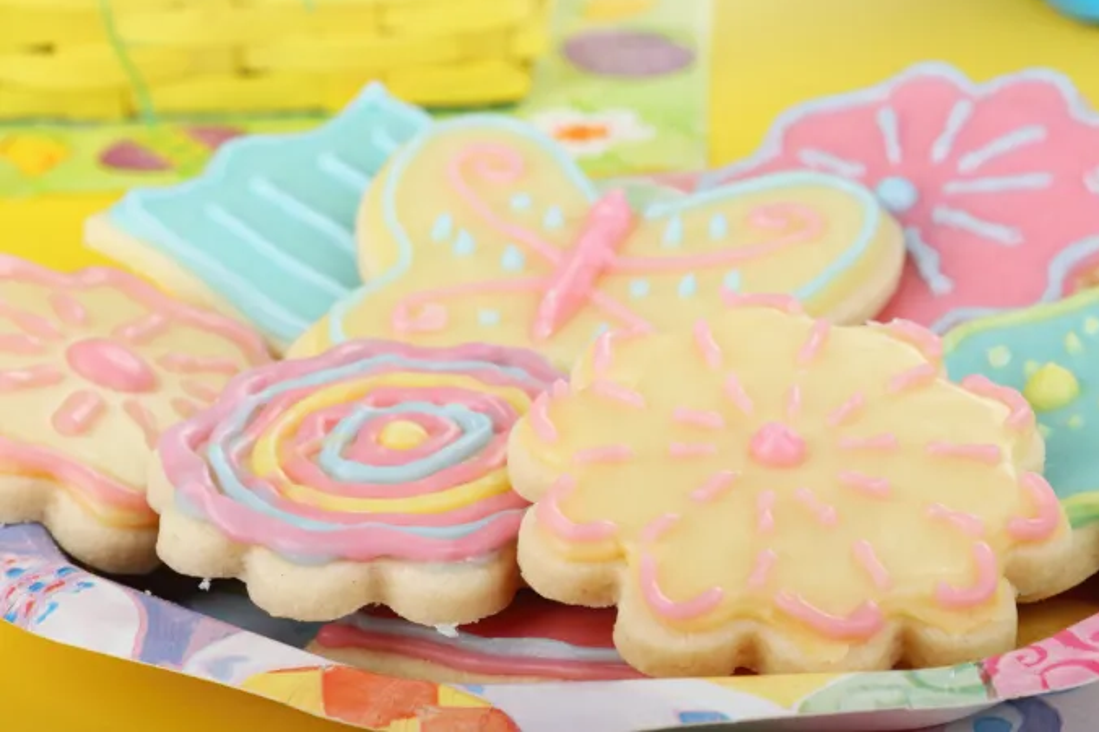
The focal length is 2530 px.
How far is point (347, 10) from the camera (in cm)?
49.5
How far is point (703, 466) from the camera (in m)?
0.338
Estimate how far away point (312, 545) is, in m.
0.334
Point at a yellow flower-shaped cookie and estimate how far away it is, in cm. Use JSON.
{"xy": [787, 498], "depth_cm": 33.3}
